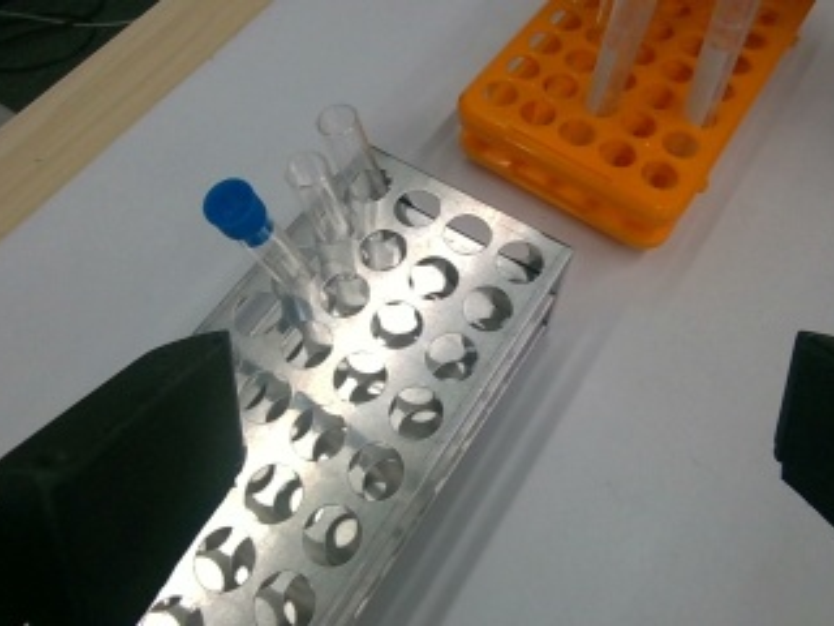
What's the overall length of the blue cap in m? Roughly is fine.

0.02

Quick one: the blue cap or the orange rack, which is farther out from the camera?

orange rack

